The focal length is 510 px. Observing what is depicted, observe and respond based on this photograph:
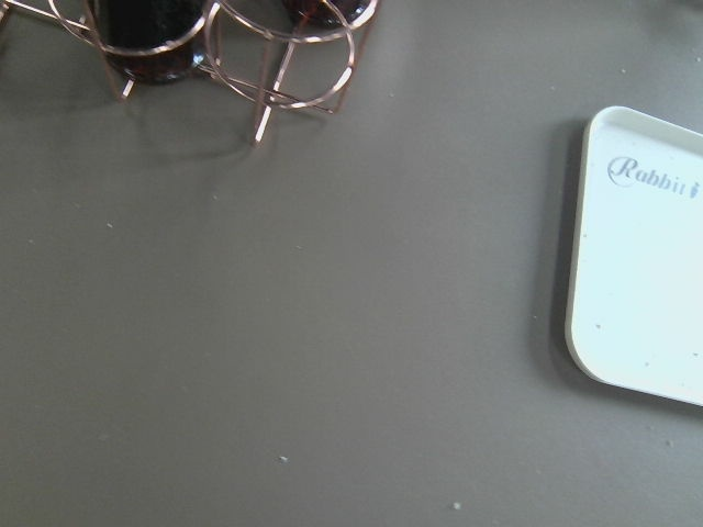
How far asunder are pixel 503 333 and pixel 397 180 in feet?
0.425

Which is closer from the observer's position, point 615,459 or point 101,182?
point 101,182

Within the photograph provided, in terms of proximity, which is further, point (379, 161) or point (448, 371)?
point (379, 161)

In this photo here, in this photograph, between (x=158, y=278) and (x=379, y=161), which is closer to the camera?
(x=158, y=278)

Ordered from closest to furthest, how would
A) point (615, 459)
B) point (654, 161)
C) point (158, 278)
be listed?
point (158, 278), point (615, 459), point (654, 161)

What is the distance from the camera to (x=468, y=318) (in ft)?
1.146

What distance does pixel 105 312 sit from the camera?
297 mm

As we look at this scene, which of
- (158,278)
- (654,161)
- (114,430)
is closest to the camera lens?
(114,430)

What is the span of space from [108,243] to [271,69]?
6.36 inches

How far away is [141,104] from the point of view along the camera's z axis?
330 mm

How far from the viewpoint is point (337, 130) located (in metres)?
0.359

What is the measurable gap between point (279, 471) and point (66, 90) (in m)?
0.270

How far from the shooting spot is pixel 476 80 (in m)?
0.397

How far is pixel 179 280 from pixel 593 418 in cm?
29.2

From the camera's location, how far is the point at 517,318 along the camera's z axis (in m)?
0.358

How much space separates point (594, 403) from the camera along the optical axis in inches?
14.05

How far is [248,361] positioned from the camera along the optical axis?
309mm

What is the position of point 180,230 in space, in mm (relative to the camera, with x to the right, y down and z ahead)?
(-106, -23, 318)

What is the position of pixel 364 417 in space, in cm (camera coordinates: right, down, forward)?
(0.7, 9.4, 31.7)

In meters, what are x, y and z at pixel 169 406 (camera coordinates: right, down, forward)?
(-0.105, 0.081, 0.293)

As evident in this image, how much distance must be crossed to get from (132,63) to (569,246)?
12.67 inches

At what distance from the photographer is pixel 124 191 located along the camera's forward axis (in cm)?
31.5

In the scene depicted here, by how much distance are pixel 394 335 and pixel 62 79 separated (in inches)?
10.54
